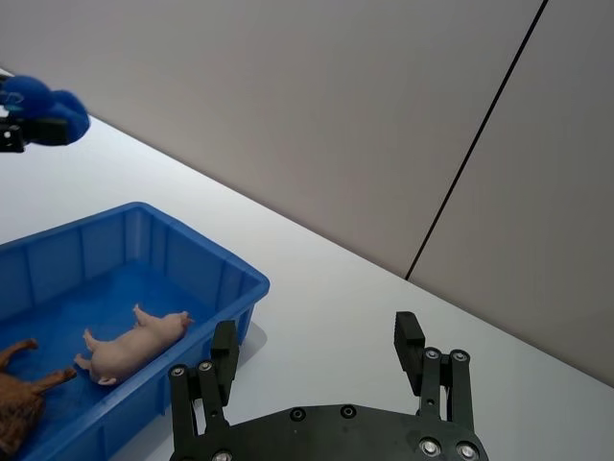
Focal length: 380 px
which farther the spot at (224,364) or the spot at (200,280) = the spot at (200,280)
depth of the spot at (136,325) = 32.6 centimetres
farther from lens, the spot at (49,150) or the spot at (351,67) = the spot at (49,150)
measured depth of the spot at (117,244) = 38.1 centimetres
